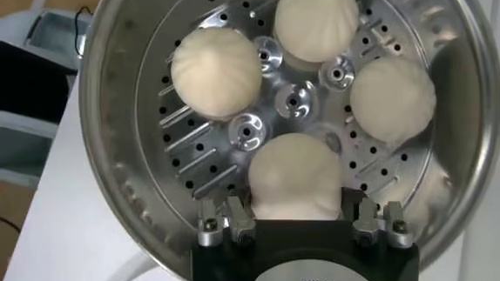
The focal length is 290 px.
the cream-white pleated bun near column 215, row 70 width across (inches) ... 2.8
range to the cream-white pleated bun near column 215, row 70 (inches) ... 8.6
